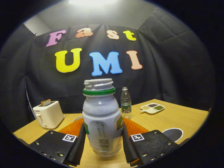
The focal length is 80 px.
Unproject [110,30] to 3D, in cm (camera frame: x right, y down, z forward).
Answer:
(0.9, -90.3, 85.7)

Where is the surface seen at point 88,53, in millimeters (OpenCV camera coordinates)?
(-249, -377, 746)

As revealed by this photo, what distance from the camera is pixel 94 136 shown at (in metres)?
0.082

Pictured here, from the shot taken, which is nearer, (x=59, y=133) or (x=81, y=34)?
(x=59, y=133)

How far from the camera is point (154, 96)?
89.2 centimetres

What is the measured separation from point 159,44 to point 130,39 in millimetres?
437

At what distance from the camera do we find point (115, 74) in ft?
2.693

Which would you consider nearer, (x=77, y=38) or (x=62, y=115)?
(x=62, y=115)

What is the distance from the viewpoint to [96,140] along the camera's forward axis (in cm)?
8.2

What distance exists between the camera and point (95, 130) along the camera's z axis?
0.081m

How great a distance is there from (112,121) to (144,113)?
17.14 inches

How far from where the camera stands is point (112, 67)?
81.6 cm

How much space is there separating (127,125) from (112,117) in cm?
4.0

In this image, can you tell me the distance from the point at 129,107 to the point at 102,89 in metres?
0.330

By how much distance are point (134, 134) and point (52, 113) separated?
421 mm

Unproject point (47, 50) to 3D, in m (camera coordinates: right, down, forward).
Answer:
(-0.771, -0.492, 0.584)

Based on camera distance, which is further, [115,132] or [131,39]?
[131,39]

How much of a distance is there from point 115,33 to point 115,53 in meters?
0.437

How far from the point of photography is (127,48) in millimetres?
890

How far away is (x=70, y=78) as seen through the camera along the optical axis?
2.190 ft

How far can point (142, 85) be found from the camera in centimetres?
91.5

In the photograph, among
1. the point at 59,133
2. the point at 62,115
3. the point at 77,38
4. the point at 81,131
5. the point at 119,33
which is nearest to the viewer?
the point at 59,133

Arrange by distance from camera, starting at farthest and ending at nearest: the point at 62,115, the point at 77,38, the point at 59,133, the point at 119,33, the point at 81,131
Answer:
the point at 119,33
the point at 77,38
the point at 62,115
the point at 81,131
the point at 59,133
